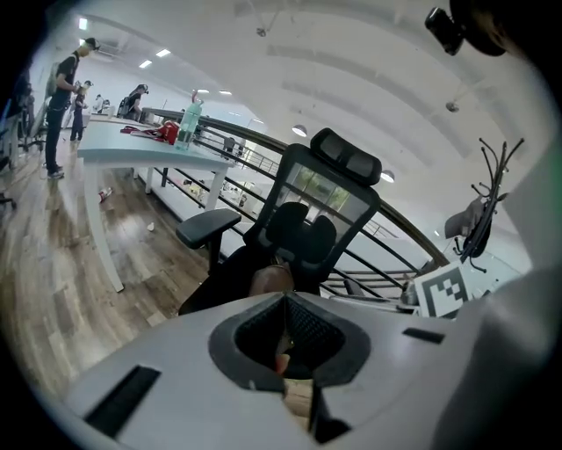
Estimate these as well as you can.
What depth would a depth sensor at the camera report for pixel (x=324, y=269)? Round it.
60 centimetres.
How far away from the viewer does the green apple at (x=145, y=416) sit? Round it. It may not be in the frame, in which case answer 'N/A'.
N/A
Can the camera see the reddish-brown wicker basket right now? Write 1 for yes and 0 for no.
0
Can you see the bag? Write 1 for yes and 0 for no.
1
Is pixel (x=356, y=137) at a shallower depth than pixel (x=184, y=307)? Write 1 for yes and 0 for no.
0
